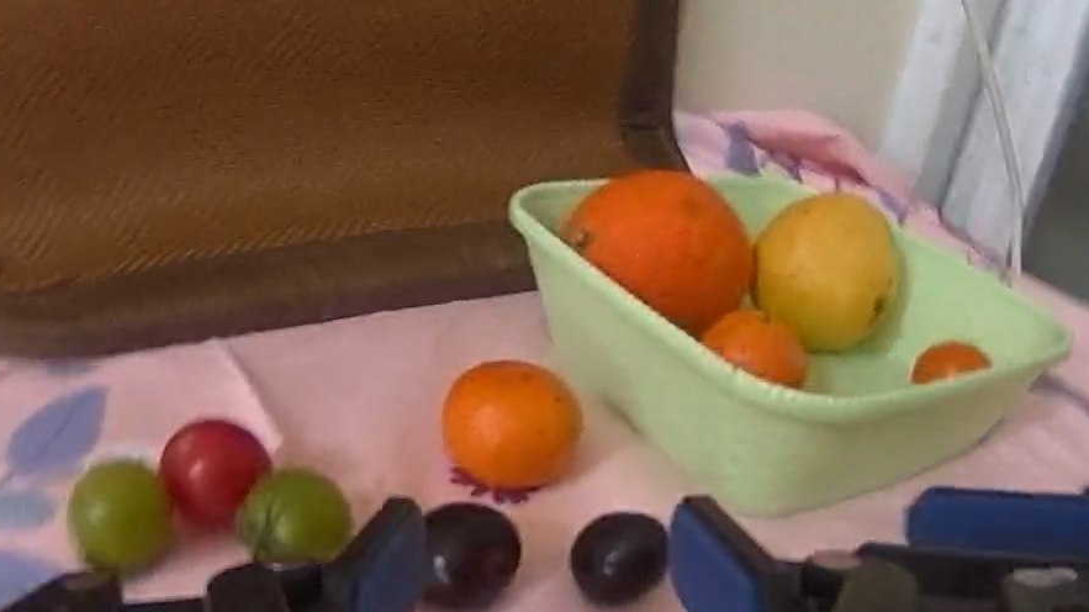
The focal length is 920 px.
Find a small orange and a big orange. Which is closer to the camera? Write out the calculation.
Small orange: pixel (509, 423), depth ≈ 25.4 cm
Big orange: pixel (660, 233), depth ≈ 31.9 cm
Comparison: 25.4 < 31.9
Closer to the camera: small orange
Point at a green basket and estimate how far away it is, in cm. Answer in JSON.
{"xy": [770, 450], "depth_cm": 24.8}
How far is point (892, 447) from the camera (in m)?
0.268
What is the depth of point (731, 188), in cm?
40.3
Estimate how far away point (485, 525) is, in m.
0.216
